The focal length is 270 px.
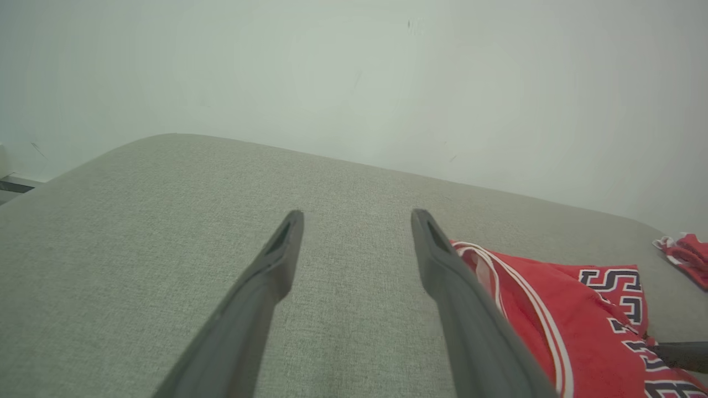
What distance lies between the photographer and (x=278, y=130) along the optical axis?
613 mm

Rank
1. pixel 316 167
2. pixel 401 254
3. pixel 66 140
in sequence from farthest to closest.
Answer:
pixel 66 140 → pixel 316 167 → pixel 401 254

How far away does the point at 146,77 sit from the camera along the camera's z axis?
555 mm

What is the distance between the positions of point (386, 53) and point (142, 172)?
0.47 metres

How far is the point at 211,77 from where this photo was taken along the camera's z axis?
0.56 metres

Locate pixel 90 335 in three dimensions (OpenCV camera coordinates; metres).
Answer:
(-0.172, 0.082, 0.163)

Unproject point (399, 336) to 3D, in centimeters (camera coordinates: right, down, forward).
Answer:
(3.4, 9.7, 20.3)

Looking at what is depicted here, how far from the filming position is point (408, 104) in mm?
581

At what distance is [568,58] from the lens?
527 mm

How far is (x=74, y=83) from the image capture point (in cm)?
55.9

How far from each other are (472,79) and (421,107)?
4.56 inches

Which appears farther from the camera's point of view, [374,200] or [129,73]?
[129,73]

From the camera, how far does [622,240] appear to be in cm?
41.9

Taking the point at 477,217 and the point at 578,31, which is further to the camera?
the point at 578,31

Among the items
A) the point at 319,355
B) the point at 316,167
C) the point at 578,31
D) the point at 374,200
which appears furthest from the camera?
the point at 578,31

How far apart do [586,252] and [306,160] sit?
428 millimetres

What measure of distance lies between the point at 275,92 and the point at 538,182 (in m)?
0.67

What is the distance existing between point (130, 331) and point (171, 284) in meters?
0.04

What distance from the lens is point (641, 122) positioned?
586mm

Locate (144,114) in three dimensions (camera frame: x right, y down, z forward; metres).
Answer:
(-0.483, -0.220, 0.595)

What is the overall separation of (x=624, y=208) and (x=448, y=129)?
56.8 centimetres

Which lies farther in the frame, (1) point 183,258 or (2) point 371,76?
(2) point 371,76

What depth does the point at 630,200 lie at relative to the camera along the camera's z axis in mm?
689
